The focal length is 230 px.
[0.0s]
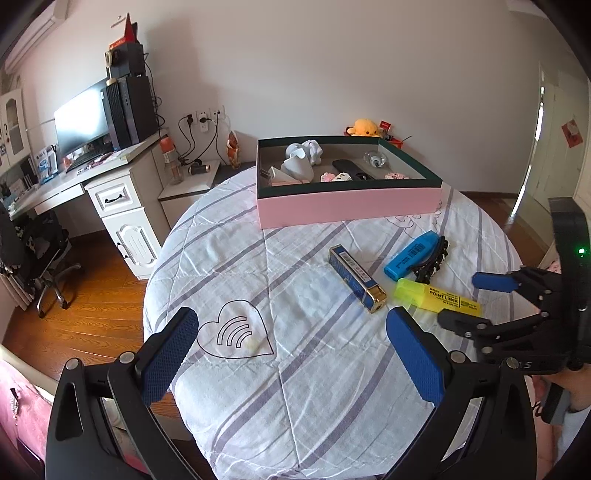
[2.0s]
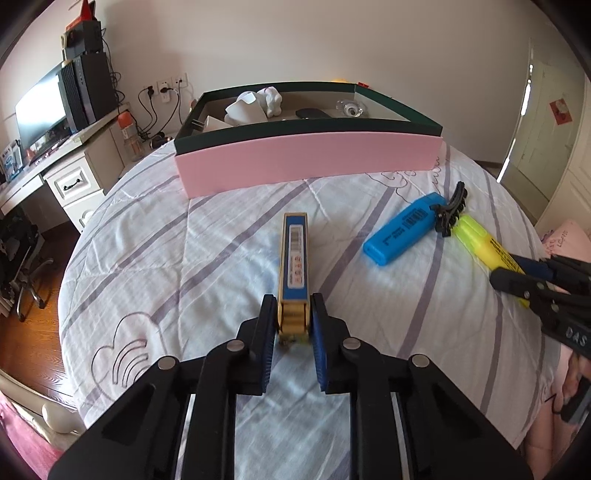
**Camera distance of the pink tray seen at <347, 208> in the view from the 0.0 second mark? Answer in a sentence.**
The pink tray seen at <347, 208> in the view from the 0.0 second mark lies at roughly 298 mm from the camera.

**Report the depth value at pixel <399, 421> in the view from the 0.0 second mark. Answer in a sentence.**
From where the picture was taken, pixel <399, 421> in the view from the 0.0 second mark is about 114 mm away.

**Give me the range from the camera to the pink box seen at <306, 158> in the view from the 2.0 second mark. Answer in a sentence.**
Relative to the camera, the pink box seen at <306, 158> in the view from the 2.0 second mark sits at a depth of 195 mm.

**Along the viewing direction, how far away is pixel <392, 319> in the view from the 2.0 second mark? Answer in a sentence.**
Pixel <392, 319> in the view from the 2.0 second mark appears at a camera distance of 115 mm.

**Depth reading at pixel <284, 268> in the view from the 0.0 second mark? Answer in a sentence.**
Relative to the camera, pixel <284, 268> in the view from the 0.0 second mark sits at a depth of 243 mm.

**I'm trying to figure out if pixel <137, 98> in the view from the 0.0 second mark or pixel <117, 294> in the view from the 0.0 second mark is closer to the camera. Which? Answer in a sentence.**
Between pixel <137, 98> in the view from the 0.0 second mark and pixel <117, 294> in the view from the 0.0 second mark, the one more in the foreground is pixel <137, 98> in the view from the 0.0 second mark.

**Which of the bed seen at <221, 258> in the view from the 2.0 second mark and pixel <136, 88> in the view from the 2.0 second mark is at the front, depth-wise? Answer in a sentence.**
Comparing the bed seen at <221, 258> in the view from the 2.0 second mark and pixel <136, 88> in the view from the 2.0 second mark, the smaller distance from the camera belongs to the bed seen at <221, 258> in the view from the 2.0 second mark.

